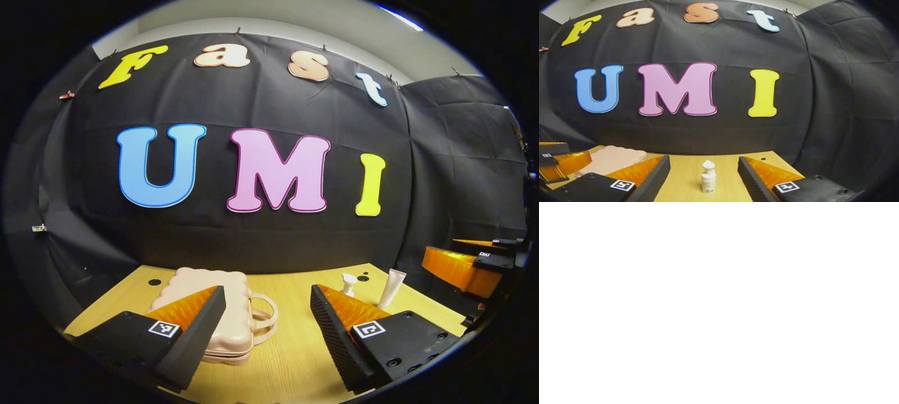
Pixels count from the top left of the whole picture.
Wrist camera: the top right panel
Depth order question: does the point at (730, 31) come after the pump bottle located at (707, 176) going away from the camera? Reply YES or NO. YES
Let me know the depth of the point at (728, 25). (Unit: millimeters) 568 mm
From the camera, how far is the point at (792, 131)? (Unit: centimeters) 71.4 cm
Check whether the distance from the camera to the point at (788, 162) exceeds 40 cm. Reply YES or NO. YES
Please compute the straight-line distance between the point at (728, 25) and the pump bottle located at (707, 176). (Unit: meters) 0.727 m
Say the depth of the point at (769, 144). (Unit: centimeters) 70.4 cm
